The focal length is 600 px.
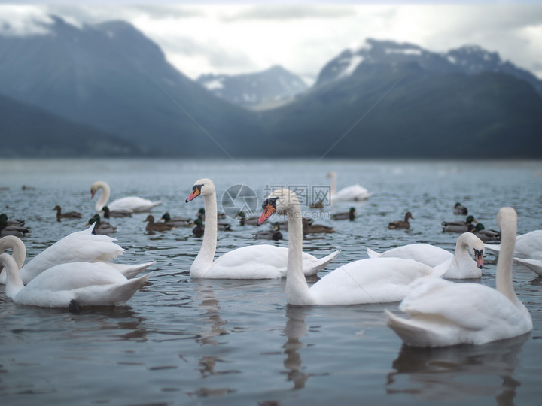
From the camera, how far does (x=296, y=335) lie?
6.61 meters

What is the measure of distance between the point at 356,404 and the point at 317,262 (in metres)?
5.08

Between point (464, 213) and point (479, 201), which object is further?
point (479, 201)

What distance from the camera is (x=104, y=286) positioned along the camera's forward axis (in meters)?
7.57

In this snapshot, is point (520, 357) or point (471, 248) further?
point (471, 248)

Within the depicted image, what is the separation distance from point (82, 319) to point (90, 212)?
14999 mm

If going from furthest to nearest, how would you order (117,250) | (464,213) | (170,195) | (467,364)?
1. (170,195)
2. (464,213)
3. (117,250)
4. (467,364)

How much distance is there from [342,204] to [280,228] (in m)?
10.1

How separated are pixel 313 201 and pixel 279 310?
1886 cm

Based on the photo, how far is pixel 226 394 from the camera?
4969 mm

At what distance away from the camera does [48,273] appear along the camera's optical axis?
7908 millimetres

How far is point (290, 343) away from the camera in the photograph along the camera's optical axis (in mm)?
6338

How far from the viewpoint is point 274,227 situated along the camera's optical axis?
16.2m

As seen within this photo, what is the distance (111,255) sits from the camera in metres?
9.08

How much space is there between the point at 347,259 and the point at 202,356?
610cm

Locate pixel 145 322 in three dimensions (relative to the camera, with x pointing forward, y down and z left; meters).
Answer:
(7.20, 1.43, 1.49)

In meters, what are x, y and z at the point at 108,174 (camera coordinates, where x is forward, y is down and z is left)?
(67.56, -3.14, 18.07)

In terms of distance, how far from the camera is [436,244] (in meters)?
13.6

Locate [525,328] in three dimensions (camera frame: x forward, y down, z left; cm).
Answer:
(639, 133, -270)

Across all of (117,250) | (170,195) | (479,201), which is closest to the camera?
(117,250)

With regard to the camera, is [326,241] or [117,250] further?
[326,241]

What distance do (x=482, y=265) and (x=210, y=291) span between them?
4035 mm

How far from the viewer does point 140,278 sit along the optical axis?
738cm
